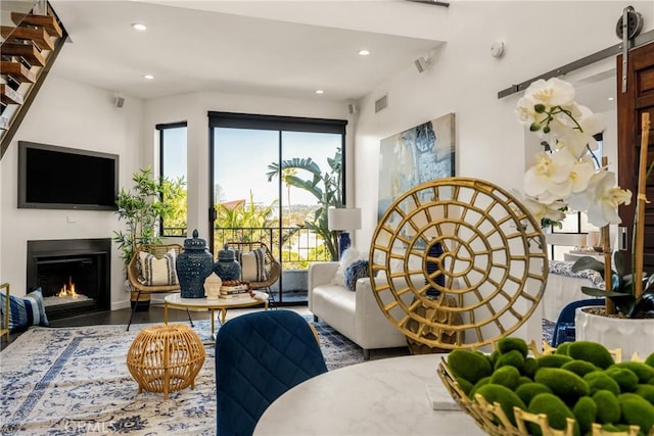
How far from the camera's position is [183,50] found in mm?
4590

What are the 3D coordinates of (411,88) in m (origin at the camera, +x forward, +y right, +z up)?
(4.95, 0.86, 1.33)

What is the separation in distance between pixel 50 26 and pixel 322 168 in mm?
3671

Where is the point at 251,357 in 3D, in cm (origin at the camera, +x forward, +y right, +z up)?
(139, -22, -40)

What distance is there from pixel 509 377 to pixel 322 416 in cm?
40

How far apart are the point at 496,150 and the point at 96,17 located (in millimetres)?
3311

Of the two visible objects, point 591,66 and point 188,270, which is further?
point 188,270

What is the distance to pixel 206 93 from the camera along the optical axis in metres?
6.02

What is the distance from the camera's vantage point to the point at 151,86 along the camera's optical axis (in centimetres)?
579

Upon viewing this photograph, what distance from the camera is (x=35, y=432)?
2.43 meters

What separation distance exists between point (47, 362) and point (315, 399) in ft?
11.3

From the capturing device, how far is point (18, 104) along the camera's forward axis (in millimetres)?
3643

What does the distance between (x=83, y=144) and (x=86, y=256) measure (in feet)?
4.40

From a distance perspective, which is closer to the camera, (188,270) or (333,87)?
(188,270)

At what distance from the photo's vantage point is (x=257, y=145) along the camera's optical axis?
6.39m

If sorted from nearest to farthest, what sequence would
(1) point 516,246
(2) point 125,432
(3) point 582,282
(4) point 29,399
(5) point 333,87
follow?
1. (2) point 125,432
2. (4) point 29,399
3. (1) point 516,246
4. (3) point 582,282
5. (5) point 333,87

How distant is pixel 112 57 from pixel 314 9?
217 cm

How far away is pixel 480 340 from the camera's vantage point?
42.9 inches

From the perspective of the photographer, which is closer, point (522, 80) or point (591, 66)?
point (591, 66)

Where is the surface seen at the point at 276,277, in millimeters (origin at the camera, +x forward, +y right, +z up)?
(5426, -568, -666)

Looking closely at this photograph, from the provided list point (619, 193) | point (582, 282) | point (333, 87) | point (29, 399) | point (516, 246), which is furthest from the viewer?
point (333, 87)

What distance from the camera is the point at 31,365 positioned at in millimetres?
3600

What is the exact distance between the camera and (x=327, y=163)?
6.65 metres
